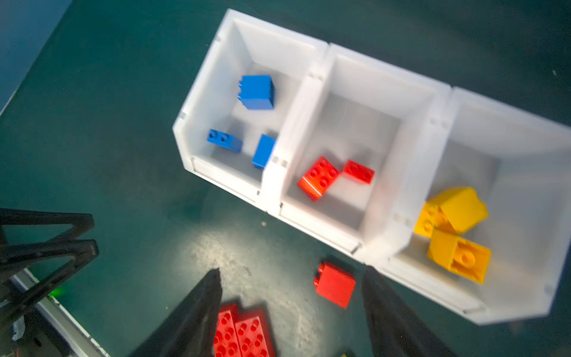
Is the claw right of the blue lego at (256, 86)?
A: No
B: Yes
B
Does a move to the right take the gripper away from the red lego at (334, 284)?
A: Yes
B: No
B
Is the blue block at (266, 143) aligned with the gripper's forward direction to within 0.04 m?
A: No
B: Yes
B
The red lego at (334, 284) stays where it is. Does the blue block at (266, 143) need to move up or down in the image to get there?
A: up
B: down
B
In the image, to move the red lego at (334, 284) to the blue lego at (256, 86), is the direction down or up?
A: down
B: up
B
